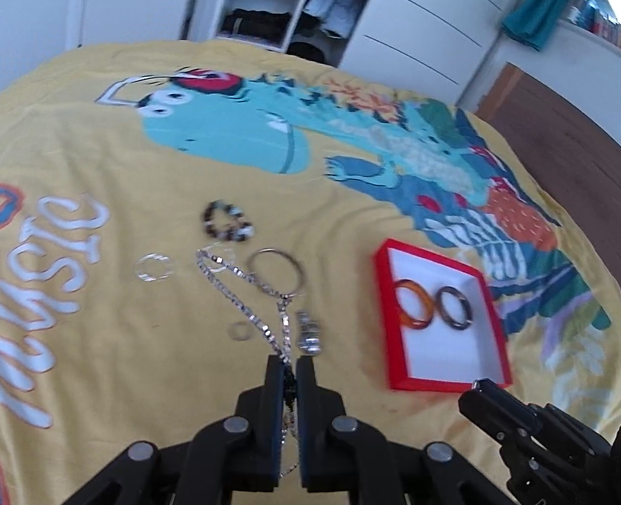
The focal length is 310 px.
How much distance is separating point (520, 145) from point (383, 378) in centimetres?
135.8

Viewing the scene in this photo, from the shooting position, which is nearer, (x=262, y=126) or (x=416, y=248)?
(x=416, y=248)

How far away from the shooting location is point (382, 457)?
0.058 m

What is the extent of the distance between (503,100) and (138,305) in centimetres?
169.1

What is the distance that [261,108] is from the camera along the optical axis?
2.100ft

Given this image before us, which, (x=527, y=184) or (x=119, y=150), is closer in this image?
(x=119, y=150)

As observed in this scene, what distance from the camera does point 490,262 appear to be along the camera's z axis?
1.841 feet

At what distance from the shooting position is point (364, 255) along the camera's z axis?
1.432 feet

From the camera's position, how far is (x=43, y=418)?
0.155 metres

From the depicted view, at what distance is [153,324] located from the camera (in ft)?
0.868

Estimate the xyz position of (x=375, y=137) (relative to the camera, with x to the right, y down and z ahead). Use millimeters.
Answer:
(166, -295, 738)

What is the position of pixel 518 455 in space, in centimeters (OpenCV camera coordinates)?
(11.3, 10.2, 10.8)

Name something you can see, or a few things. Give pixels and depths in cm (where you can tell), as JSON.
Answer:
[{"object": "yellow bedspread", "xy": [104, 156], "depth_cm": 37.8}, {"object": "silver chain necklace", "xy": [245, 304]}]

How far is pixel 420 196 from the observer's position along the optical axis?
24.55 inches

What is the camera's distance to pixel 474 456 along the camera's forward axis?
11.07 inches

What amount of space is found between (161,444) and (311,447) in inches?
8.14

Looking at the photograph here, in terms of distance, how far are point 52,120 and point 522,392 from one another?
0.950m

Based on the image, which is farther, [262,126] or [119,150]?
[262,126]
